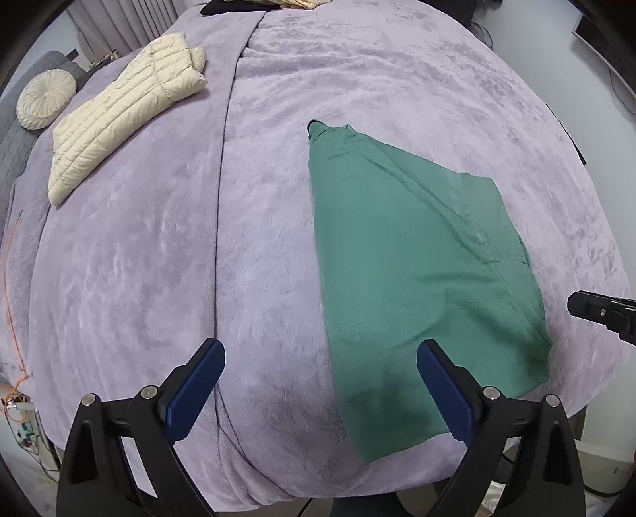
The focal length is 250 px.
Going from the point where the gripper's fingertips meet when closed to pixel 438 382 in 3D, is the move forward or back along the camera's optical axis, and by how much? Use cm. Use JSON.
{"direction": "back", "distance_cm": 4.6}

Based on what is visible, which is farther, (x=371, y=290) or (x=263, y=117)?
(x=263, y=117)

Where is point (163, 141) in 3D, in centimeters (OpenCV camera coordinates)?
(-24.1, -19.7, 27.6)

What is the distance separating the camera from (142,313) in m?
0.219

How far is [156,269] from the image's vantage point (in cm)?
23.6

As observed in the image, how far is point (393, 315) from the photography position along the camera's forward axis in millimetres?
207

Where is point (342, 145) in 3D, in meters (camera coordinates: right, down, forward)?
(0.026, -0.146, 0.259)

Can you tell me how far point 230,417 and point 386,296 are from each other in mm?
200

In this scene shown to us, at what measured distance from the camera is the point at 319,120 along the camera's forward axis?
0.965 ft

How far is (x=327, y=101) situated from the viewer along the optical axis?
0.303 meters

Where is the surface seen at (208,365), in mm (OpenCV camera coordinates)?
(-47, 40, 89)

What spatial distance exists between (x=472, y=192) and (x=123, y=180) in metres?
0.485

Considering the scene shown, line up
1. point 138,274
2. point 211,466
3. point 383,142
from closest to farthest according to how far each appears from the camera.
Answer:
point 211,466, point 138,274, point 383,142

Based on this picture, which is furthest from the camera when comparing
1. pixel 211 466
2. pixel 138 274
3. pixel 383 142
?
pixel 383 142

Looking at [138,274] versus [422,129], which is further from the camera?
[422,129]

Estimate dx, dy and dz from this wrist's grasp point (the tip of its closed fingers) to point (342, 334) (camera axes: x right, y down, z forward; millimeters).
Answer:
(19, 22, 79)

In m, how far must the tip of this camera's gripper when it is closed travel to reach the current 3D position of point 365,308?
0.090

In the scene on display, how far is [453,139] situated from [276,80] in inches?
12.13

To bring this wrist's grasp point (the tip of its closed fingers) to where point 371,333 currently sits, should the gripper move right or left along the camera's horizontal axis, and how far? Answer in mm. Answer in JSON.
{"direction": "right", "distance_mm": 44}

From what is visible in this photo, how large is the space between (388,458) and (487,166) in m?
0.398

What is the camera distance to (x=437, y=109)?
29.9 cm

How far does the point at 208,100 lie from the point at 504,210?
0.476 metres

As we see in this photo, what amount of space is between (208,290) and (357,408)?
7.36 inches

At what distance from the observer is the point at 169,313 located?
0.731ft

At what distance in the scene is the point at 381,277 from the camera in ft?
0.715

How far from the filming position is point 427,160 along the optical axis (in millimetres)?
257

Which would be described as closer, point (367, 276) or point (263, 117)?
point (367, 276)
